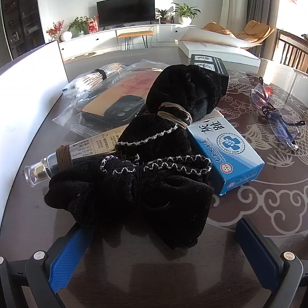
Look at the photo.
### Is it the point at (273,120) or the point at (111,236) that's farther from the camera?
the point at (273,120)

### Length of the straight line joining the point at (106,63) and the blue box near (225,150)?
36.2 cm

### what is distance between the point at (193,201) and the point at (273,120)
18.3 cm

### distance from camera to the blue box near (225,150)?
12.1 cm

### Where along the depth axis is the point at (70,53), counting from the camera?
219.0 cm

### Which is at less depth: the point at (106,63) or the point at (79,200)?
the point at (79,200)

